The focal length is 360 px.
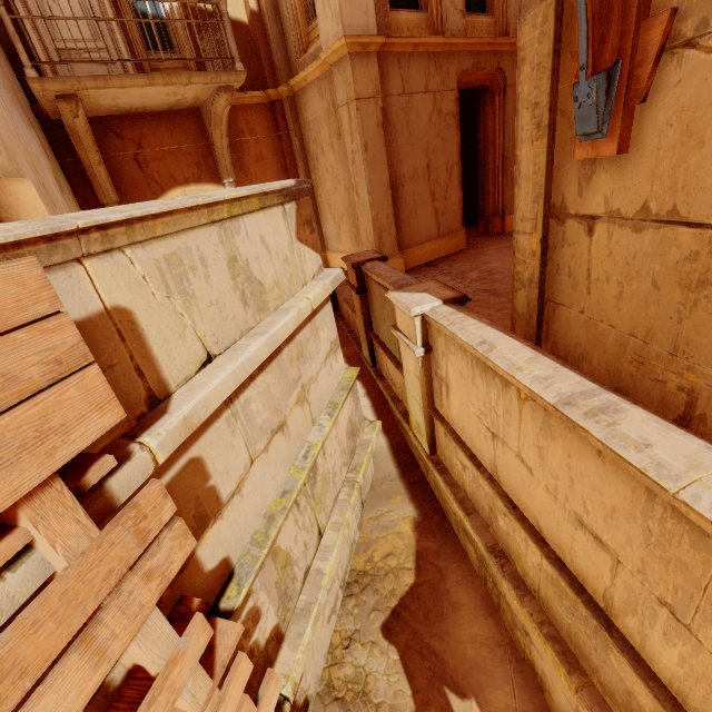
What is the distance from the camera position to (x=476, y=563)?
3.78 meters

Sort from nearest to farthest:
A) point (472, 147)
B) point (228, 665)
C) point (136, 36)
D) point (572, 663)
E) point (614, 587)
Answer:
point (614, 587) → point (228, 665) → point (572, 663) → point (136, 36) → point (472, 147)

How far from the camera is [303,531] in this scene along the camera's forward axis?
10.1ft

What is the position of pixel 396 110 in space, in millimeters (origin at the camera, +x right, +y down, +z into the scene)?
(883, -5332, 7738)

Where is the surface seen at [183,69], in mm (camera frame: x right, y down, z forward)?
(-4020, -6658, 8273)

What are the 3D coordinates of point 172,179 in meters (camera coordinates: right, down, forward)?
(-4.39, -4.23, 8.53)

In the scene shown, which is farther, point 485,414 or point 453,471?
point 453,471

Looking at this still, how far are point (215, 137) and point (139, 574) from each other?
9476mm

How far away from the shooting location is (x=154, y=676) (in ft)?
5.02

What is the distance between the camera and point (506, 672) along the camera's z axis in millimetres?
3162

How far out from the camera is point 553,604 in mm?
2420

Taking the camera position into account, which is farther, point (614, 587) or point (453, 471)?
point (453, 471)

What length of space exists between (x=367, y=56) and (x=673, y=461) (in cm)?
836

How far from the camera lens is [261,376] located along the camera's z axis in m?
2.67

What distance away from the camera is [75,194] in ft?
25.1

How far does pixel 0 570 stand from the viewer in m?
1.08

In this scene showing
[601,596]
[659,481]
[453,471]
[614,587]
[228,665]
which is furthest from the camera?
[453,471]

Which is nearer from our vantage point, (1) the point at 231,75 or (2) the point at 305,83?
(1) the point at 231,75

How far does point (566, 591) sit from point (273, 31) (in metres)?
11.4

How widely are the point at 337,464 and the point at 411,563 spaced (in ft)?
4.79

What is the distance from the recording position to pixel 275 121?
9359 mm

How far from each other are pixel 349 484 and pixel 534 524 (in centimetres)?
203

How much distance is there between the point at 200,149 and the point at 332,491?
8.86m
